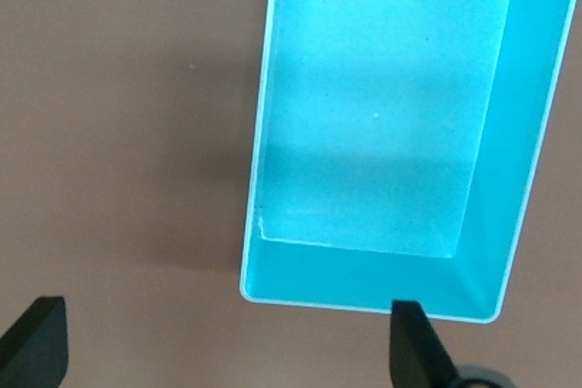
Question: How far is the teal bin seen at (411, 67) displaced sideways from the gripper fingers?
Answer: Right by 15 cm

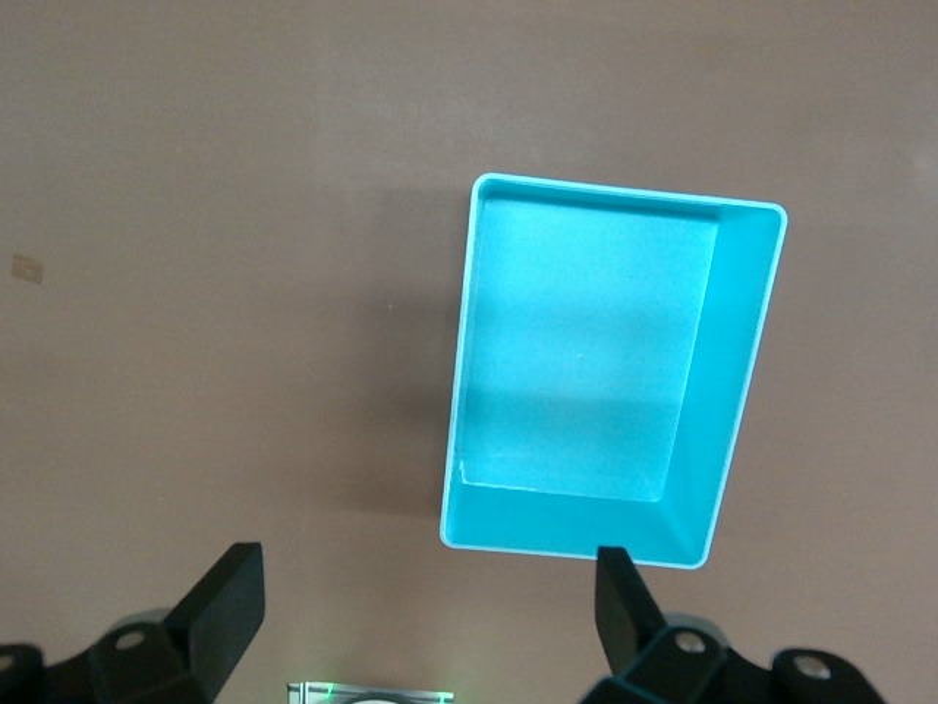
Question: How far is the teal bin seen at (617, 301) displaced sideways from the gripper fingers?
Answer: Right by 15 cm

